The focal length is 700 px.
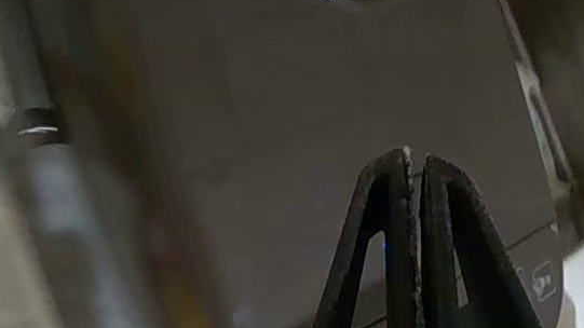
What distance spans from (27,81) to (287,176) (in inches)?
4.75

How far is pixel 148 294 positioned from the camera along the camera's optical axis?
11.76 inches

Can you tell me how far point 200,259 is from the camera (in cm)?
28.4

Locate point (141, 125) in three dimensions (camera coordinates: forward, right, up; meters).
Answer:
(0.288, -0.059, 0.015)

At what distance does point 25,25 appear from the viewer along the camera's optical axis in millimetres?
312

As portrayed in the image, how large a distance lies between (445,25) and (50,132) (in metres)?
0.206

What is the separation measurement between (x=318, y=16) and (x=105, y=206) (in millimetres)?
129

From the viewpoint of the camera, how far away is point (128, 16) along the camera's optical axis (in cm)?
29.2

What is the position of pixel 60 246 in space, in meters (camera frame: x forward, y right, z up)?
(0.336, -0.107, -0.039)

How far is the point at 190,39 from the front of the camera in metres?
0.299

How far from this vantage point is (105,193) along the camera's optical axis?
0.303m

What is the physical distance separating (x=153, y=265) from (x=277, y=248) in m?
0.052

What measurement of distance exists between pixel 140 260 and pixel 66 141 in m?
0.061

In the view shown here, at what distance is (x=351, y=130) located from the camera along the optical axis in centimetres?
32.6

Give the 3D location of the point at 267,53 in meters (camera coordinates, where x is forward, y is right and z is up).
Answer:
(0.314, -0.010, 0.048)

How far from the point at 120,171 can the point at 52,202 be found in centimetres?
5.2

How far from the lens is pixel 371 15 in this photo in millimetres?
348

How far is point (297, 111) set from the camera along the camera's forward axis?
1.032 feet
